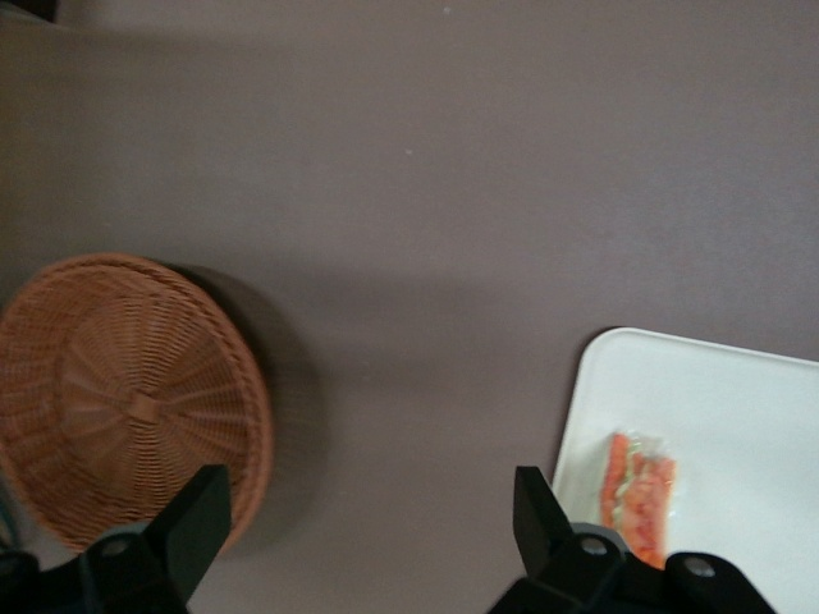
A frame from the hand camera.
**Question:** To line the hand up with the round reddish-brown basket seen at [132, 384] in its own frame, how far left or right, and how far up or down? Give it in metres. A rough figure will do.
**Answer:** 0.25 to the left, then 0.06 down

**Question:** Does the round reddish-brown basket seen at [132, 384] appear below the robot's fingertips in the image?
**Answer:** no

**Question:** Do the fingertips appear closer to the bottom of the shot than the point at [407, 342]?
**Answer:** yes

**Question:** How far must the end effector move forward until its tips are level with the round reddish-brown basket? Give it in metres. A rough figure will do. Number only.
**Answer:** 0.30

